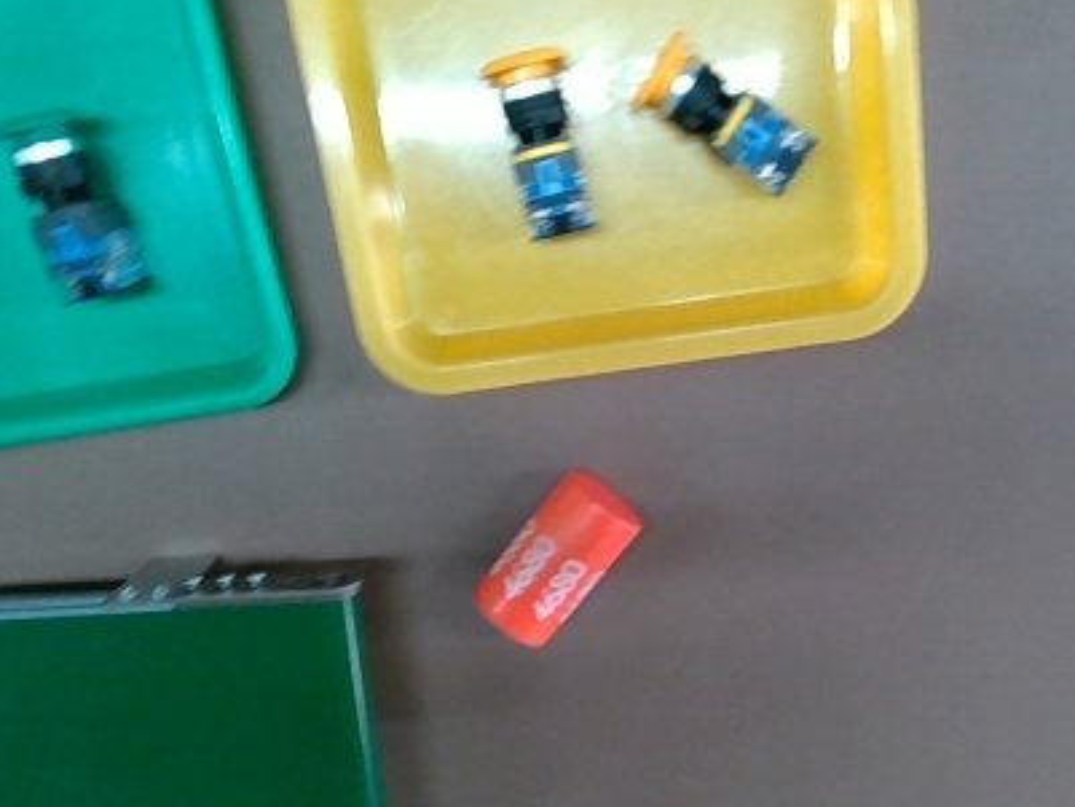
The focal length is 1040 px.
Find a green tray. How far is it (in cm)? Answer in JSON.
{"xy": [25, 368], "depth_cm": 50.1}
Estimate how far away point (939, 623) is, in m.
0.564
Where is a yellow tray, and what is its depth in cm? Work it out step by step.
Position in the image: (593, 328)
Opposite edges: (316, 142), (921, 113)
Size in the image = √((921 - 316)² + (142 - 113)²) = 606 px
Real size ≈ 27.0 cm
Distance = focal length × real size / size in the image = 1040 × 27.0 / 606 = 46.3 cm
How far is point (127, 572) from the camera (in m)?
0.535
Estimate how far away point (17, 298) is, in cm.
49.1
